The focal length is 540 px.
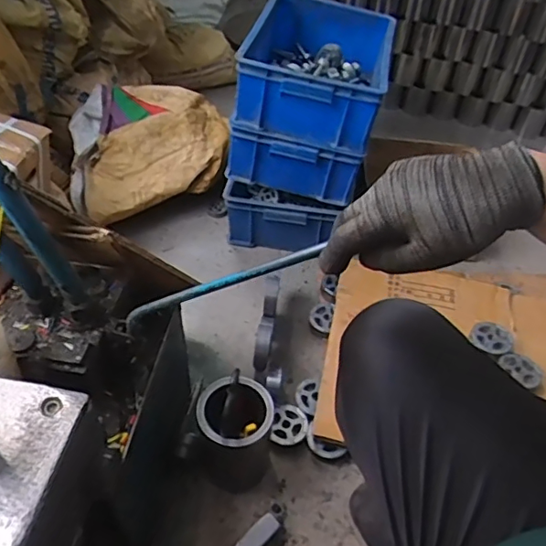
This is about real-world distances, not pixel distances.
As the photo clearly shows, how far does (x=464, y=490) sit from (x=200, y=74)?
165.8cm

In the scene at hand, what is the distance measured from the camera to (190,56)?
1829 millimetres

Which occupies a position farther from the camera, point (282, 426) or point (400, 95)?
point (400, 95)

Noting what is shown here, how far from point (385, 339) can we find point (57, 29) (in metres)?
1.20

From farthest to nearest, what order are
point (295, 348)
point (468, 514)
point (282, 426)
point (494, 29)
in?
1. point (494, 29)
2. point (295, 348)
3. point (282, 426)
4. point (468, 514)

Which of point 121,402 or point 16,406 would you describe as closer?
point 16,406

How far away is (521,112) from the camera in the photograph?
182.3cm

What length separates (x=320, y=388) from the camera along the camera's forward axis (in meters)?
1.02

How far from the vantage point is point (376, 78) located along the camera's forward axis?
1.22 meters

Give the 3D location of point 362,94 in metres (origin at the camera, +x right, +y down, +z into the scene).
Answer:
(0.172, -0.343, 1.034)

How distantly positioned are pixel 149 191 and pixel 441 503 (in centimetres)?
102.2

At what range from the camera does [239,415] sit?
814mm

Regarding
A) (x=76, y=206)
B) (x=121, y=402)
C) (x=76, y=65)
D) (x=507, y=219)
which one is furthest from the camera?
(x=76, y=65)

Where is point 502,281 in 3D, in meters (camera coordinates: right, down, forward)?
(0.551, 0.020, 1.295)

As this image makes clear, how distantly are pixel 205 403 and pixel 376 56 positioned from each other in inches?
34.45

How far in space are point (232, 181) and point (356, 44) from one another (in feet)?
1.39

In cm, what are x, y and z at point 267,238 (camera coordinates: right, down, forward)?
(-1.4, -8.6, 133.0)

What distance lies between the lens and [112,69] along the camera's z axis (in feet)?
5.06

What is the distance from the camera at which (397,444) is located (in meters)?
0.52

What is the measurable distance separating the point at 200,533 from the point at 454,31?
1.59 m

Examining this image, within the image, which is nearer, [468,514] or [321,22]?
[468,514]

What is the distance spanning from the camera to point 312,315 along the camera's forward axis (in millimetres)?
1163

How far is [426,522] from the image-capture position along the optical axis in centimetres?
51.4
